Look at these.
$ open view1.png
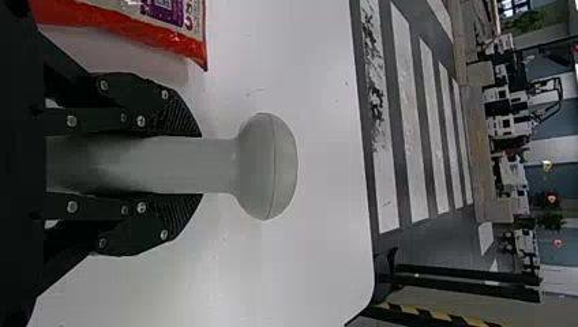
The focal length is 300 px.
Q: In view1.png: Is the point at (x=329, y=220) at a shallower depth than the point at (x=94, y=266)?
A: no
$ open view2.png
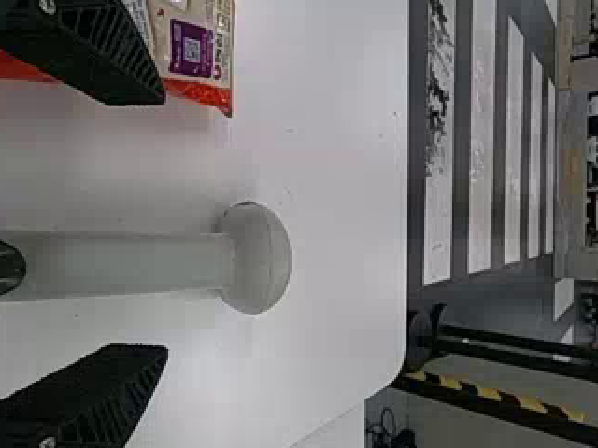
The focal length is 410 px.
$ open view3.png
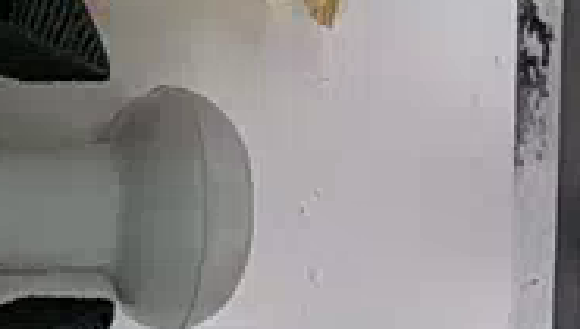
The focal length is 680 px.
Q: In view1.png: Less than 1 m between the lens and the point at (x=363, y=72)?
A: no
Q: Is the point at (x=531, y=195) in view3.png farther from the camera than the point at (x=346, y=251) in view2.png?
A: yes
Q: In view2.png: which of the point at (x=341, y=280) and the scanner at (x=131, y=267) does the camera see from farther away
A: the point at (x=341, y=280)
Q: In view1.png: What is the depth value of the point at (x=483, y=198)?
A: ~5.544 m
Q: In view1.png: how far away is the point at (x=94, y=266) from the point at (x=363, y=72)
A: ~2.353 m
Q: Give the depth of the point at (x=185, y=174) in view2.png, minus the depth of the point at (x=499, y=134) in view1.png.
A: -7.446 m
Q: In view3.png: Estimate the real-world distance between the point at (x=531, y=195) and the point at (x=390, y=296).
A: ~2.156 m
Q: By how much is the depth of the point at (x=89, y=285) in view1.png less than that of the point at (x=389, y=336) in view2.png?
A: 0.305 m
